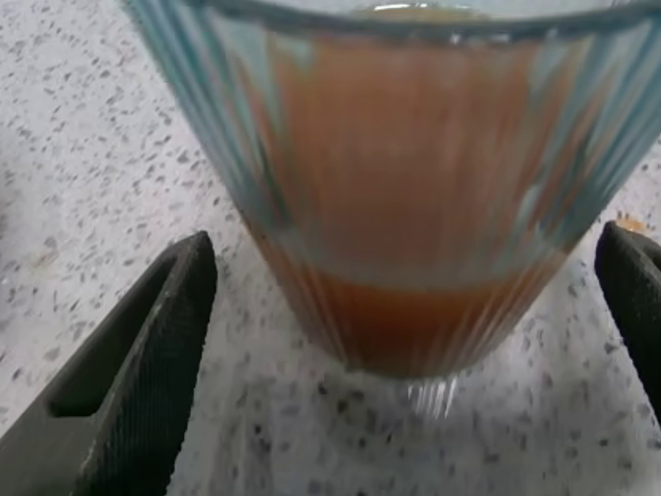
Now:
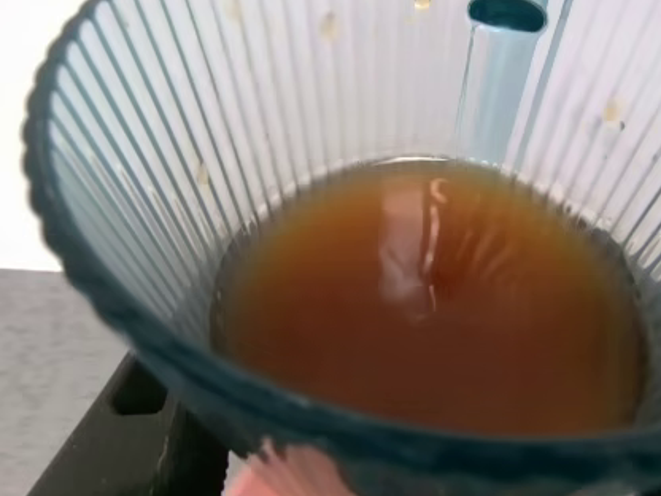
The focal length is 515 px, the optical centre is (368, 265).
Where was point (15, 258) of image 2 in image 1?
out of view
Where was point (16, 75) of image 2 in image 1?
out of view
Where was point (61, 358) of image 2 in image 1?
out of view
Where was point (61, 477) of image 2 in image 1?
on the gripper
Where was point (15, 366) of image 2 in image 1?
out of view
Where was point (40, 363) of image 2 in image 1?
out of view
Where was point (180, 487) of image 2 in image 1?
on the gripper
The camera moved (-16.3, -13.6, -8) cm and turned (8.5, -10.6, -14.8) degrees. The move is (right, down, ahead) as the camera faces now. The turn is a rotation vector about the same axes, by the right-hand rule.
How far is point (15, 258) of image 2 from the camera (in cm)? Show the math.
In image 1: out of view, so can't triangulate
Depth by eye ≈ 37.7 cm
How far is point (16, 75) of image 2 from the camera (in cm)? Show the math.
In image 1: out of view, so can't triangulate
Depth by eye ≈ 26.4 cm
